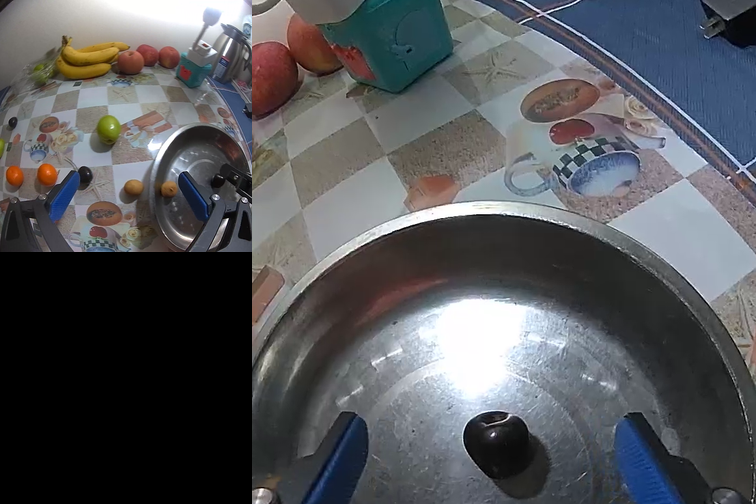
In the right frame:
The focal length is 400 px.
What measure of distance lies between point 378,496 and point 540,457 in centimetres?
7.8

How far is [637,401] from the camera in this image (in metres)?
0.152

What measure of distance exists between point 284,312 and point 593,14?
329mm

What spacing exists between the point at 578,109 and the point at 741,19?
171 millimetres

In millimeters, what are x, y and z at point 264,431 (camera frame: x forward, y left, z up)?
(157, 119, -85)

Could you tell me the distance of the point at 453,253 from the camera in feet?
0.602

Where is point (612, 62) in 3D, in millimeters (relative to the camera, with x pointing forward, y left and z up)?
(263, -80, 142)

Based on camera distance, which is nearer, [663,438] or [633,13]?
[663,438]

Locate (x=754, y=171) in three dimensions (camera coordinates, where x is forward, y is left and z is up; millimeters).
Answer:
(198, -146, 52)

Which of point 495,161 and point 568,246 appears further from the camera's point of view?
point 495,161

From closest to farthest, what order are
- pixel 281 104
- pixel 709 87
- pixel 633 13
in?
pixel 709 87, pixel 633 13, pixel 281 104

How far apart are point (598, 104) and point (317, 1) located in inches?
7.44

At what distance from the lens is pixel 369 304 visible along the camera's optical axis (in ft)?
0.619

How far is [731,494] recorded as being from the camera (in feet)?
0.200

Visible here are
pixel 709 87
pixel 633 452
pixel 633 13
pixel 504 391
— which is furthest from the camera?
pixel 633 13

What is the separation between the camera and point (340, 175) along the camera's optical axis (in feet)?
0.830

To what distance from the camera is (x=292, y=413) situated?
169 mm

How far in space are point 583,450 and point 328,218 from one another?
7.80 inches

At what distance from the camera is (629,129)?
0.740ft

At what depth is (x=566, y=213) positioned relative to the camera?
0.542 ft

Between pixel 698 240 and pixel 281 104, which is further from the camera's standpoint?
pixel 281 104

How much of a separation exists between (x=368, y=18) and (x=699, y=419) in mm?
292

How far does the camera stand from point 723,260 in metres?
0.176
